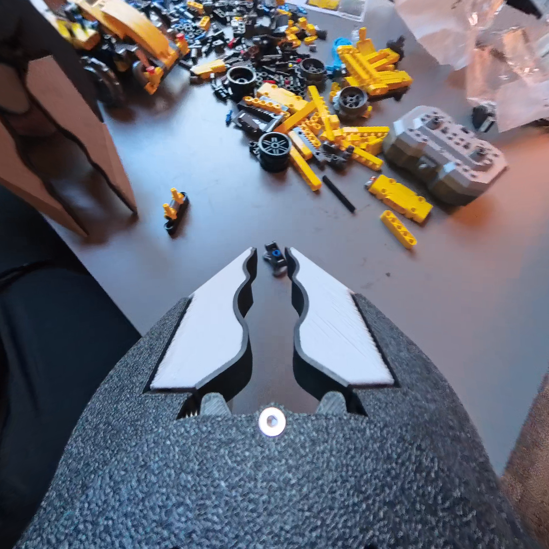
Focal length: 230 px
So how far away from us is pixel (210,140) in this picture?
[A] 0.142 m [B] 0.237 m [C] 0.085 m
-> [B]
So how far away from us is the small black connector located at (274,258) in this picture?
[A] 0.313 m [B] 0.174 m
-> [B]
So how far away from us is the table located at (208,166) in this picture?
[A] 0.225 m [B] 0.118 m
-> [A]
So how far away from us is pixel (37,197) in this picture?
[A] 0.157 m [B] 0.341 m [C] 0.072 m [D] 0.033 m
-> [A]
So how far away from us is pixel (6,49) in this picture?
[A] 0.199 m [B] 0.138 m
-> [B]
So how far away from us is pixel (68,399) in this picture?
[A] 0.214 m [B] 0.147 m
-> [A]
